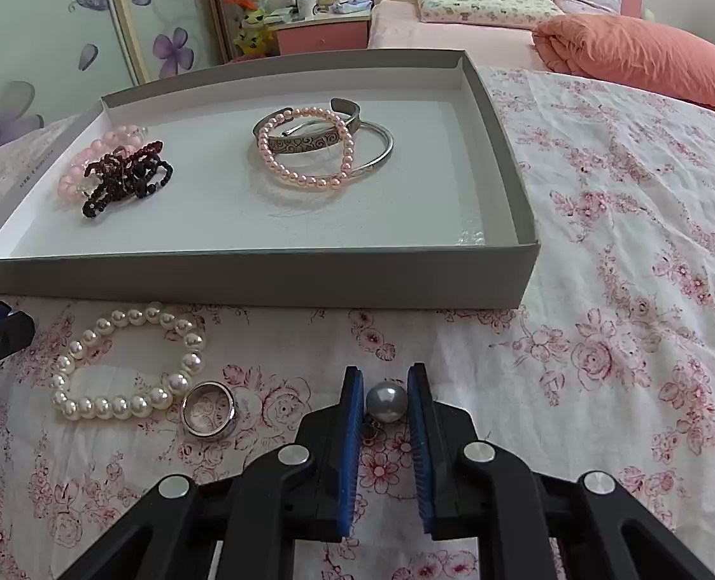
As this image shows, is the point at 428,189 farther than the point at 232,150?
No

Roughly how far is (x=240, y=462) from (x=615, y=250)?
7.12 inches

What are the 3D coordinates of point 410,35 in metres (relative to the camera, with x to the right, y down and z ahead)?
(0.183, -0.946, 1.229)

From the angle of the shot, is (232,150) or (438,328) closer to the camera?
(438,328)

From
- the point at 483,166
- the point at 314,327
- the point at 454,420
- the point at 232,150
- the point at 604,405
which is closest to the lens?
the point at 454,420

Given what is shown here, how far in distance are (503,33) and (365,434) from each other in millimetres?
1615

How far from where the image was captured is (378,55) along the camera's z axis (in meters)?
0.252

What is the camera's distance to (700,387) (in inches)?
4.24

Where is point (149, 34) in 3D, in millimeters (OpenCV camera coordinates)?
(-895, -1052, 1212)

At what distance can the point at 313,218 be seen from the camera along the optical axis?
18.4 cm

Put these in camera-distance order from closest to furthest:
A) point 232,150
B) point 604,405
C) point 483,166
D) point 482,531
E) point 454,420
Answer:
point 482,531 → point 454,420 → point 604,405 → point 483,166 → point 232,150

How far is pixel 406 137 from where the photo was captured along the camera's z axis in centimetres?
22.3

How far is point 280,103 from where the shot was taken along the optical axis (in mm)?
266

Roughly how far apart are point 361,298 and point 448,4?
169.8 centimetres

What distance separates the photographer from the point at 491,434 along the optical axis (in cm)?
11.5

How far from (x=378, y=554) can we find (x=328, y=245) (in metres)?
0.125

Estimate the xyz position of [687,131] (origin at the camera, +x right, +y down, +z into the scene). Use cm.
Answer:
(28.5, -13.7, 23.0)

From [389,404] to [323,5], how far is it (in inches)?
80.21

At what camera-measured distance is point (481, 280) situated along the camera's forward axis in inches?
5.01

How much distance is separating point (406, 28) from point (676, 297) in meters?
1.553

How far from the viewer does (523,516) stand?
0.186 feet

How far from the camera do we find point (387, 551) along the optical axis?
3.79 inches

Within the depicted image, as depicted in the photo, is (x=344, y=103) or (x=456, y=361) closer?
(x=456, y=361)
